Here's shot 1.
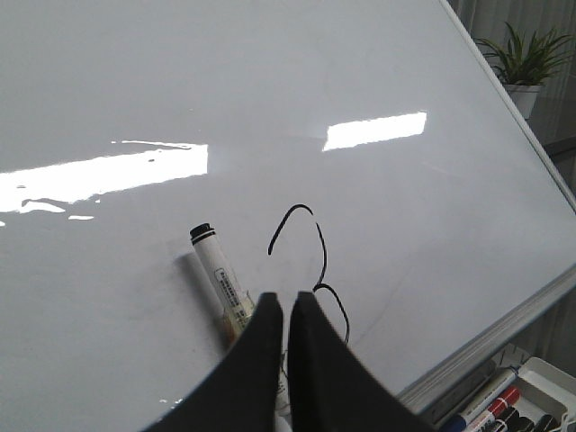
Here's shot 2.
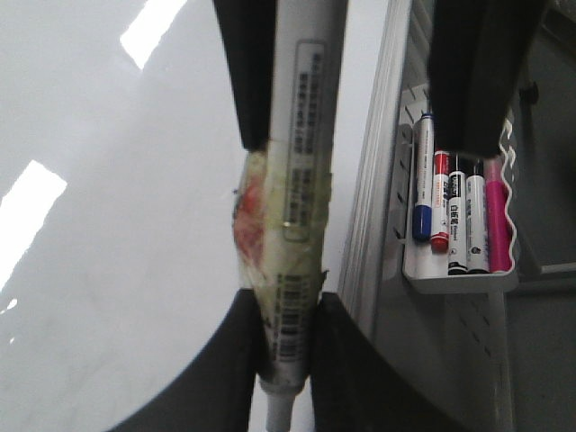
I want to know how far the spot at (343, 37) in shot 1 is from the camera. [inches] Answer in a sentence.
It's about 18.3 in away.
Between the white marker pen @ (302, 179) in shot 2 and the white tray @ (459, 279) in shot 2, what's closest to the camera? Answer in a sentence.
The white marker pen is closest.
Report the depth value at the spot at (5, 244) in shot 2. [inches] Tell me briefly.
Somewhere near 7.3 in.
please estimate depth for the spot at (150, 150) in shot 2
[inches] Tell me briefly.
Somewhere near 9.0 in.
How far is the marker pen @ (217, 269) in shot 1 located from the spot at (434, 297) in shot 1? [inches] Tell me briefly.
About 8.2 in apart.
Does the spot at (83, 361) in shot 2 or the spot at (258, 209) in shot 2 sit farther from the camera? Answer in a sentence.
The spot at (83, 361) in shot 2 is deeper.
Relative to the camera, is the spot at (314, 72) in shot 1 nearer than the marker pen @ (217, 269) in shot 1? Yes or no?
no
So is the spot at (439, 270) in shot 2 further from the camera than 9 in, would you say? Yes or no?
yes
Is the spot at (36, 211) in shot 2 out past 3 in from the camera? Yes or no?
yes
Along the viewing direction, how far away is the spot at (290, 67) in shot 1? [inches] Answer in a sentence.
I'd estimate 15.6 in.
